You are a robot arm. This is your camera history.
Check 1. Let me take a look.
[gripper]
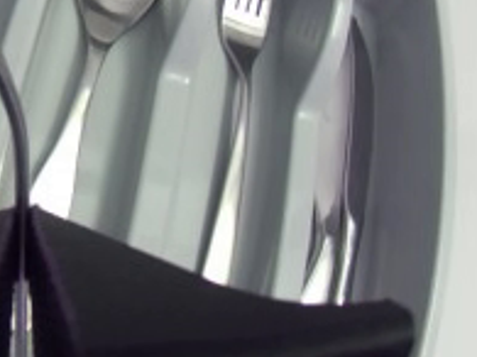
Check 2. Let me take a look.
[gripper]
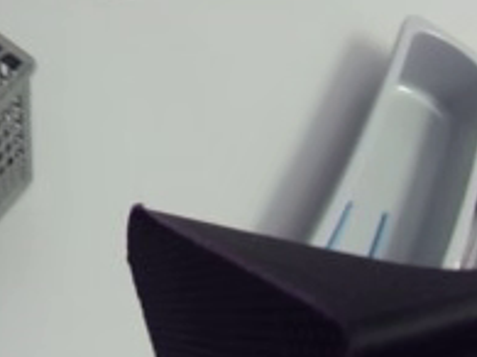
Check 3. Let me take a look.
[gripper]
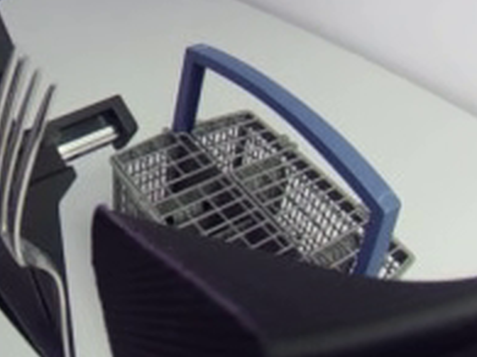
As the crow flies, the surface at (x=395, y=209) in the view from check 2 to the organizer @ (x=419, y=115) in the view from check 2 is 8.8 centimeters.
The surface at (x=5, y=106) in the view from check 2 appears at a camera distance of 22.5 centimeters.
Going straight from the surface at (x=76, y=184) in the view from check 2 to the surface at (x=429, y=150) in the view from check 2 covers 26.6 centimeters.
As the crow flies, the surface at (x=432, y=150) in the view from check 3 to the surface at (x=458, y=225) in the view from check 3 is 13.4 centimeters.
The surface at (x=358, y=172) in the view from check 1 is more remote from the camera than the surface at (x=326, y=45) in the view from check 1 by 4.0 centimeters.
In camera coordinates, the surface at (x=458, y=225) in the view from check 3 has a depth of 61.6 centimeters.
